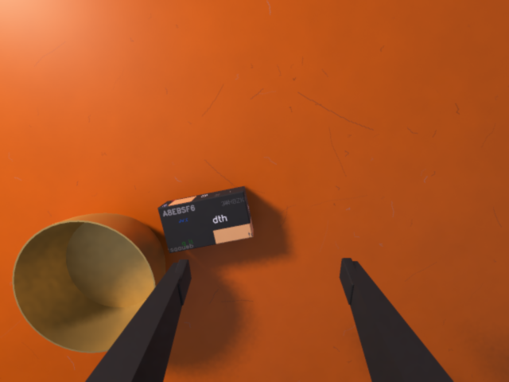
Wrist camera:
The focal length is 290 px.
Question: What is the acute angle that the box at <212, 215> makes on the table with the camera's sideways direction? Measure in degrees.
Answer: 11°

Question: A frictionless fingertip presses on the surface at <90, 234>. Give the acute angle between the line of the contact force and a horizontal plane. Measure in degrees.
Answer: 90°

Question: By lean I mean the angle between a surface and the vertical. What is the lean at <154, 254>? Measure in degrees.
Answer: 6°

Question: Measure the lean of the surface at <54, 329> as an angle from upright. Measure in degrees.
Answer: 2°

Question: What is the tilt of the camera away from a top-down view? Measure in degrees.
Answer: 10°

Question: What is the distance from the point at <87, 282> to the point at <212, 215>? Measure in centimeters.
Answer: 14 cm

